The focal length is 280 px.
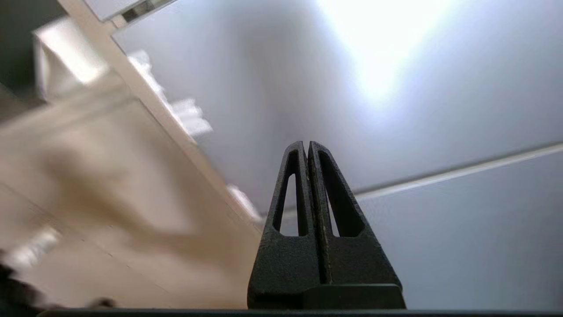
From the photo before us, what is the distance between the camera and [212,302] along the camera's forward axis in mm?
978

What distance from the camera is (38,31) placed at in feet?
1.46

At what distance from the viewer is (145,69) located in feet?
1.39

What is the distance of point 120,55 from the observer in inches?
16.66

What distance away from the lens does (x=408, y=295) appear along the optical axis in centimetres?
72.0

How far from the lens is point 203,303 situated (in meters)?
0.97

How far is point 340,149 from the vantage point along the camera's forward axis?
458 millimetres
